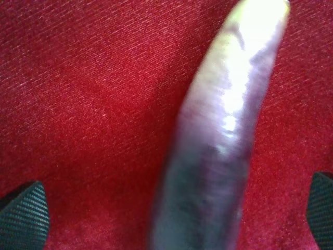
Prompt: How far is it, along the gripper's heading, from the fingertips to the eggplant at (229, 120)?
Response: Around 4 centimeters forward.

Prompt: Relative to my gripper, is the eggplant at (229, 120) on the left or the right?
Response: The answer is right.

